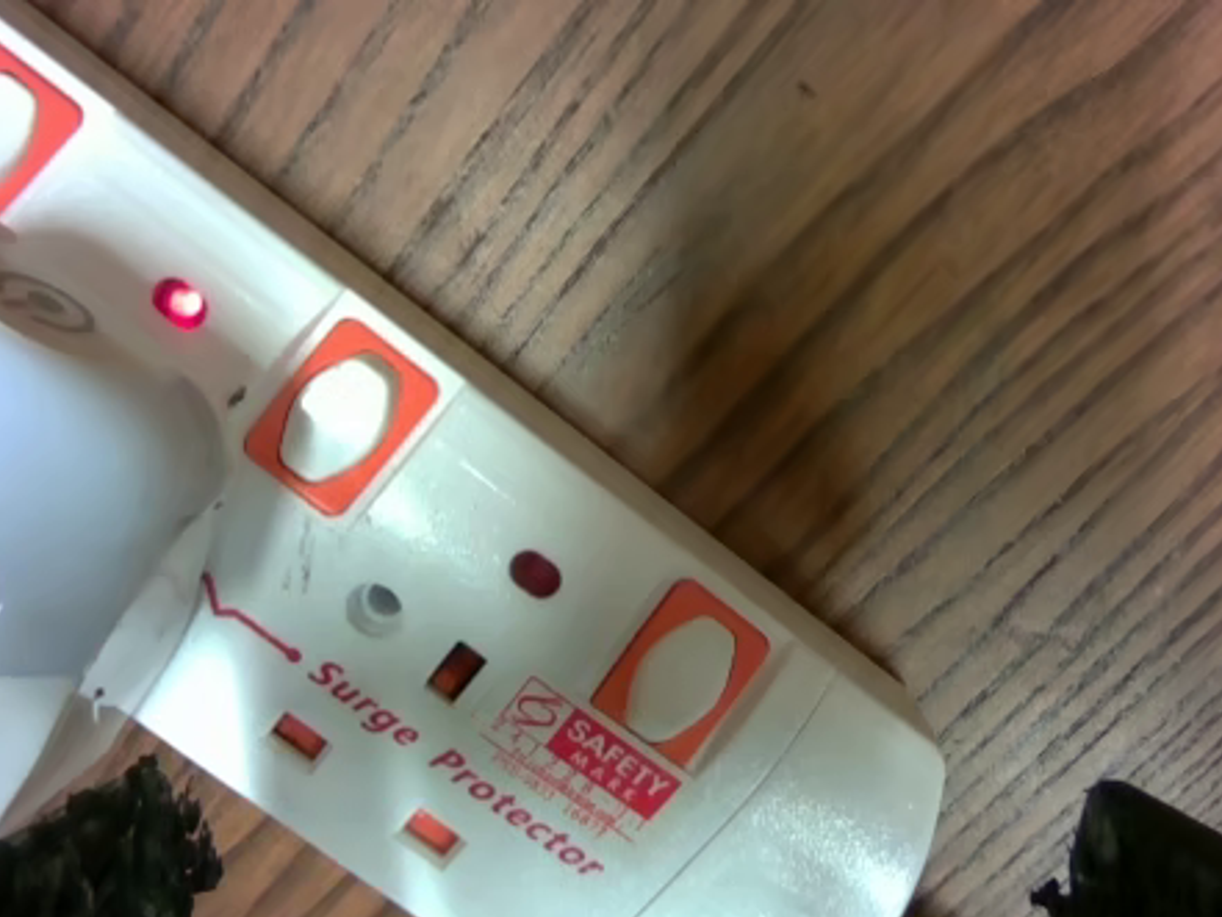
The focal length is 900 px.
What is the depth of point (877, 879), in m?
0.12
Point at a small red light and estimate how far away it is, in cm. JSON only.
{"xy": [178, 300], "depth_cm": 11.0}
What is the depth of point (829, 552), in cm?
13.7
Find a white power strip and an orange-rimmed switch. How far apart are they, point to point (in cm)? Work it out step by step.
White power strip: pixel (491, 677), depth ≈ 11.7 cm
Orange-rimmed switch: pixel (683, 674), depth ≈ 11.8 cm
Offset in the image plane ≈ 2.5 cm
Depth offset = 11.8 − 11.7 = 0.1 cm
Straight-line distance = √(offset in the image plane² + depth offset²) = √(2.5² + 0.1²) = 2.5 cm
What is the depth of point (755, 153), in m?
0.12
